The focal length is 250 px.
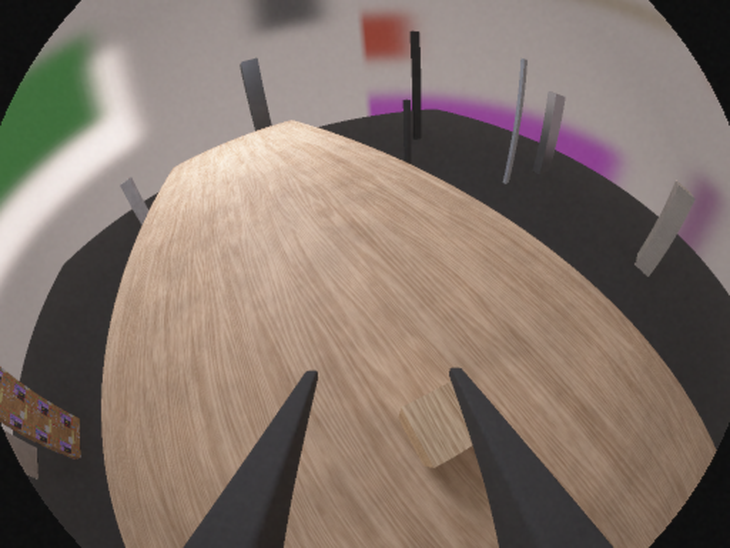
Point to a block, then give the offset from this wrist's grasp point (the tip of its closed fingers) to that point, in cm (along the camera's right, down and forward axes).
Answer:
[435,425], offset (3.0, 3.7, 0.6)

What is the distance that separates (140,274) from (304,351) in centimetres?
35.2

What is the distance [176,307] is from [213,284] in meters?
0.060

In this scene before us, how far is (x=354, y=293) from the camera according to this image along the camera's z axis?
0.778ft

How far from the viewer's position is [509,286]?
0.225m

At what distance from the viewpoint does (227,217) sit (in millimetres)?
370

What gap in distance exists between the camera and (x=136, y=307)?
0.245m

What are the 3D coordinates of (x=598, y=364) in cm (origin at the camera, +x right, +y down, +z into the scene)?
(22.5, 8.7, 14.8)

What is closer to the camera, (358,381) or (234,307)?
(358,381)

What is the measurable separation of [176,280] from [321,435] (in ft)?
0.943

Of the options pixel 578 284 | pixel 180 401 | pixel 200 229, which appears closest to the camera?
pixel 180 401

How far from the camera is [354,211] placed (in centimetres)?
33.6

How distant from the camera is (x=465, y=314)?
0.209 m

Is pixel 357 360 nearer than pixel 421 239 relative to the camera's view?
Yes

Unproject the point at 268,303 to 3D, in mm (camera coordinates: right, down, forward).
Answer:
(-98, 30, 236)

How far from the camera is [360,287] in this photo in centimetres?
24.2

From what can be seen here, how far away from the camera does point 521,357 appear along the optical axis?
17.2 centimetres

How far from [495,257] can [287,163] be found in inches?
19.06
